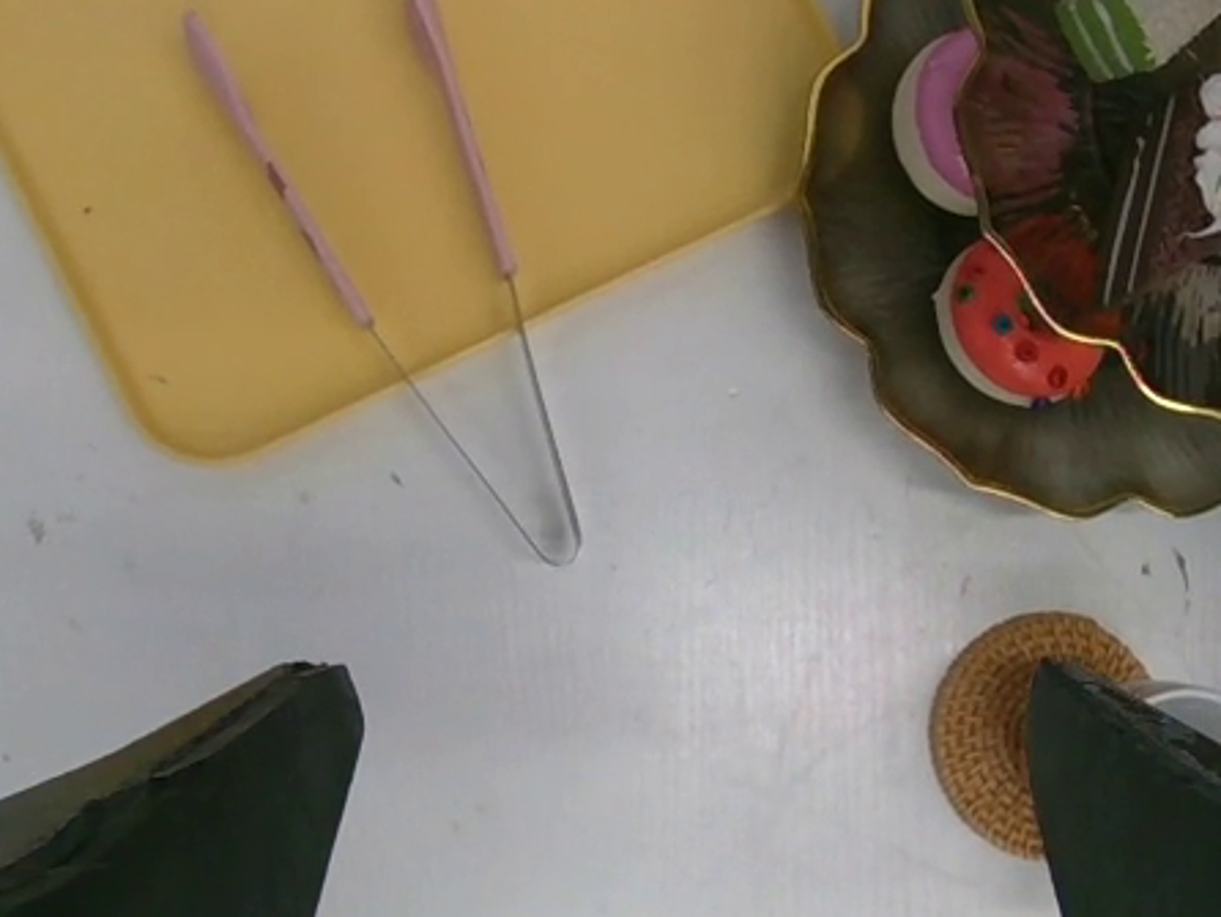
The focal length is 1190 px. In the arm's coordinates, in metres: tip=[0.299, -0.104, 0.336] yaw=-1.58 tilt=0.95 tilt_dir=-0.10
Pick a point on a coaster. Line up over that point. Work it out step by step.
Coaster: pixel (997, 680)
Spot straight below the gripper: (584, 643)
Error right in the picture ≈ 0.164 m
Error up in the picture ≈ -0.013 m
Picture right, in the arm's axes = (cos(yaw), sin(yaw)) = (cos(-1.58), sin(-1.58)) = (-0.009, -1.000)
Picture up, in the arm's axes = (-sin(yaw), cos(yaw)) = (1.000, -0.009)
Move = error right × picture right + error up × picture up = 0.164 × (-0.009, -1.000) + (-0.013) × (1.000, -0.009) = (-0.014, -0.164) m
Target = tip + move = (0.299, -0.104) + (-0.014, -0.164) = (0.285, -0.268) m
Length of the move = √((-0.014)² + (-0.164)²) = 0.165 m
Lined up to begin with (within 0.02 m)? 0.165 ≥ 0.02, so no
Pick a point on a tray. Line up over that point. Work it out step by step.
Tray: pixel (633, 17)
Spot straight below the gripper: (584, 643)
Error right in the picture ≈ 0.015 m
Error up in the picture ≈ 0.247 m
Picture right, in the arm's axes = (cos(yaw), sin(yaw)) = (cos(-1.58), sin(-1.58)) = (-0.009, -1.000)
Picture up, in the arm's axes = (-sin(yaw), cos(yaw)) = (1.000, -0.009)
Move = error right × picture right + error up × picture up = 0.015 × (-0.009, -1.000) + 0.247 × (1.000, -0.009) = (0.247, -0.017) m
Target = tip + move = (0.299, -0.104) + (0.247, -0.017) = (0.546, -0.121) m
Length of the move = √(0.247² + (-0.017)²) = 0.248 m
Lined up to begin with (within 0.02 m)? 0.248 ≥ 0.02, so no
